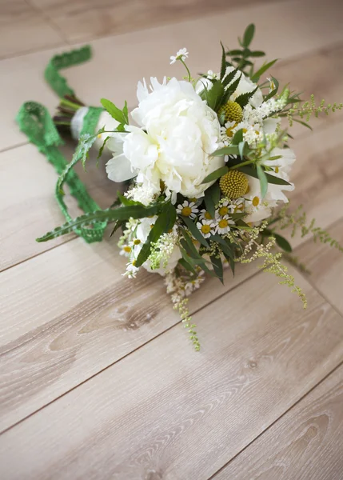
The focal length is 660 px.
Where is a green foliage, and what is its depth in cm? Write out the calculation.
Position in the image: (104, 218)
Endpoints: (37, 238), (161, 205)
Span in the image = sqrt((161 - 37)**2 + (238 - 205)**2) = 128 px
Real span ~ 11.8 cm
Distance from the camera = focal length * real span / span in the image = 660 * 11.8 / 128 = 60.8 cm
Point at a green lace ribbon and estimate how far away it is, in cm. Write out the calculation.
Position in the image: (53, 139)
Endpoints: (51, 59), (88, 242)
Span in the image = sqrt((88 - 51)**2 + (242 - 59)**2) = 187 px
Real span ~ 23.9 cm
Distance from the camera = focal length * real span / span in the image = 660 * 23.9 / 187 = 84.4 cm
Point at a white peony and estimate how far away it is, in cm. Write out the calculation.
Position in the image: (169, 140)
Endpoints: (155, 189), (185, 82)
Span in the image = sqrt((185 - 155)**2 + (189 - 82)**2) = 111 px
Real span ~ 10.4 cm
Distance from the camera = focal length * real span / span in the image = 660 * 10.4 / 111 = 61.8 cm
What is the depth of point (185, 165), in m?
0.598
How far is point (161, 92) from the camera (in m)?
0.614
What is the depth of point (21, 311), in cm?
71.9
